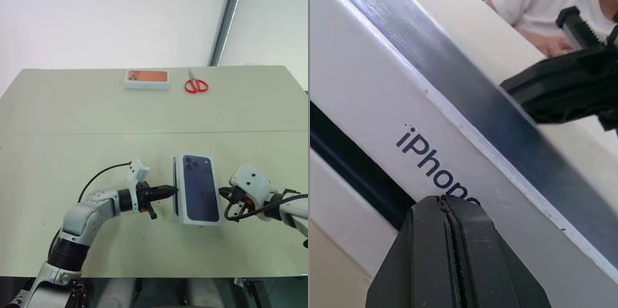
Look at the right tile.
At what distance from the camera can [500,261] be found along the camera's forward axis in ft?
0.224

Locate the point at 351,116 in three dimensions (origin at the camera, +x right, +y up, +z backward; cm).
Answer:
(-3.1, 1.0, -10.1)

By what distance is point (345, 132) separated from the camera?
4.28 inches

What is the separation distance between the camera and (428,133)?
0.099 meters

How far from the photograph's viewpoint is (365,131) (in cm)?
10.1

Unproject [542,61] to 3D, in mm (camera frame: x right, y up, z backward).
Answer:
(40, 48, -206)

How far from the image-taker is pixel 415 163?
101 mm

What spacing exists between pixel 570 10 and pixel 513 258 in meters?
0.213

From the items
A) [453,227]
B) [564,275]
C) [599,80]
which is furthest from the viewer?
[599,80]

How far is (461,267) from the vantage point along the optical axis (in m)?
0.066

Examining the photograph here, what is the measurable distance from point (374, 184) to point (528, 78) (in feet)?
0.395

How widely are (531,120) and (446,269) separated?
141 mm

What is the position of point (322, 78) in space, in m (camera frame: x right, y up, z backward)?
(-0.039, 0.021, -0.100)

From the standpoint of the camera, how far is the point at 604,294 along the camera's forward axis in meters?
0.106

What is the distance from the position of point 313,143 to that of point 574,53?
14.2 cm

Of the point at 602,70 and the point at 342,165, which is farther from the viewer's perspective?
the point at 602,70

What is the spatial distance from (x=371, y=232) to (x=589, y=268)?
0.200 feet

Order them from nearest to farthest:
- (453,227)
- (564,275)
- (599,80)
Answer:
1. (453,227)
2. (564,275)
3. (599,80)

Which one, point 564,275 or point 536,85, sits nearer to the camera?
point 564,275

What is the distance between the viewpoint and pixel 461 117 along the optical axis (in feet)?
0.334

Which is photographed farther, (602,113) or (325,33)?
(602,113)

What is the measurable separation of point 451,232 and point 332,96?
53 mm

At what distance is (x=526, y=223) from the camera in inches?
4.00
